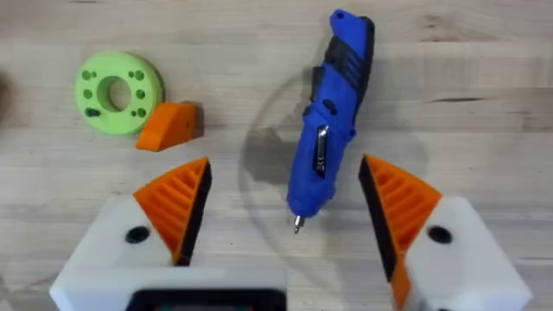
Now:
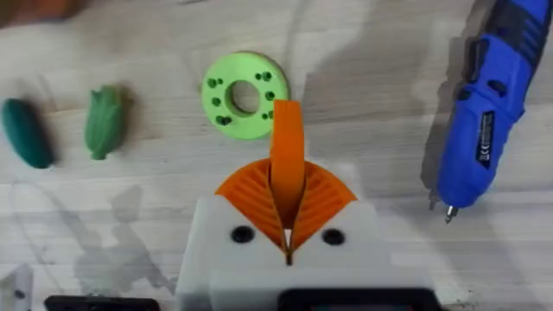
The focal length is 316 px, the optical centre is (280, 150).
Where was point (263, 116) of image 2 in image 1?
[132, 113]
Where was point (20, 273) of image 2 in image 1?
out of view
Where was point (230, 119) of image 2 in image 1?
[98, 112]
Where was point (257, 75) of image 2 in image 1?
[130, 73]
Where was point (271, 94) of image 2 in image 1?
[142, 93]
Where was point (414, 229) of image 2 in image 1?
[273, 243]
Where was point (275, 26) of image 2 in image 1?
[156, 34]
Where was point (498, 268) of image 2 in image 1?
[348, 287]
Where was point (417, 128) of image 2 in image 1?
[277, 142]
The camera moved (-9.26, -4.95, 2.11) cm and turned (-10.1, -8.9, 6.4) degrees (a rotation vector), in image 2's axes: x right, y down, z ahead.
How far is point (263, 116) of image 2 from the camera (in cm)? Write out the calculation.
In image 1: (132, 113)
Lens distortion: small
With the camera's turn undone = (132, 113) rotated by (10.1, 8.9, -6.4) degrees = (179, 73)
Disparity in x = 179 - 263 = -84 px
Pixels from centre = 179 - 280 = -101 px
Depth = (focal length × move right - pixels from centre × move ahead) / disparity = (316 × (-9.26) - (-101) × 2.11) / (-84) = (-2926.16 - (-213.11)) / (-84) = -2713.05 / (-84) = 32.3 cm
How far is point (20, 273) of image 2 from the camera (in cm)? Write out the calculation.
In image 1: out of view, so can't triangulate
Estimated depth ≈ 50.7 cm
